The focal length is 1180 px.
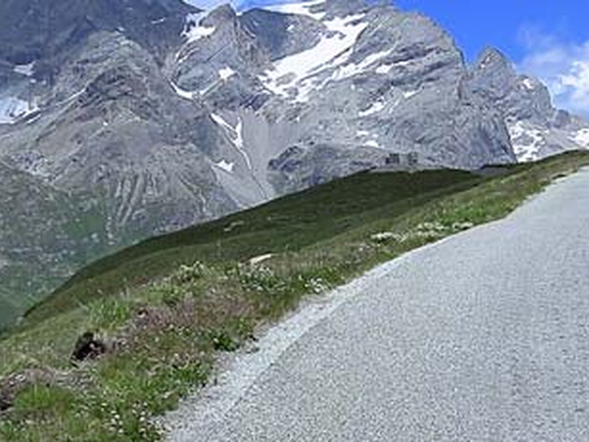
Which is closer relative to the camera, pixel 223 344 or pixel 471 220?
pixel 223 344

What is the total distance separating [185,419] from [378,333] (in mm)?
3622

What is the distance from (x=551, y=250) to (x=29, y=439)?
12.8 m

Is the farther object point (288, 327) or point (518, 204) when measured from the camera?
point (518, 204)

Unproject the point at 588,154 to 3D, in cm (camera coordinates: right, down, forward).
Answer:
(1871, -425, 7401)

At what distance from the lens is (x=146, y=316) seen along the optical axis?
1318cm

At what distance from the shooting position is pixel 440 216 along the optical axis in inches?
1211

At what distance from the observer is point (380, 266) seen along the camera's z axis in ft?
64.6

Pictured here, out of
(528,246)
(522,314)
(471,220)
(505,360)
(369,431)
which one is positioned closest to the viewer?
(369,431)

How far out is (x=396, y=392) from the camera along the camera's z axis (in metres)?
9.85

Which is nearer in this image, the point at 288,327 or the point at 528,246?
the point at 288,327

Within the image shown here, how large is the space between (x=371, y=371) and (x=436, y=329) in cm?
213

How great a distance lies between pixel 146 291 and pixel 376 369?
6306mm

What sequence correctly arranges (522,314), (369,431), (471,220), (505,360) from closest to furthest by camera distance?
(369,431)
(505,360)
(522,314)
(471,220)

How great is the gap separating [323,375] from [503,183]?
3953 cm

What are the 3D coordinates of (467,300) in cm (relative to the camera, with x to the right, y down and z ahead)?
(215, 100, 1466)

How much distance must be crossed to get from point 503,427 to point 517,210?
22958 mm

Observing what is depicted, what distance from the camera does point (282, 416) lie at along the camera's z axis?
9340 mm

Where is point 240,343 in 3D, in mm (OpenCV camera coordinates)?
(-552, 1272, 12506)

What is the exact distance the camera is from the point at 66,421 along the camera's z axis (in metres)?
9.14

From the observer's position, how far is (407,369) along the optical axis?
35.2 feet

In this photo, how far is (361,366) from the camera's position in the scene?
1104 centimetres

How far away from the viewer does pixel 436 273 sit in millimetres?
17593
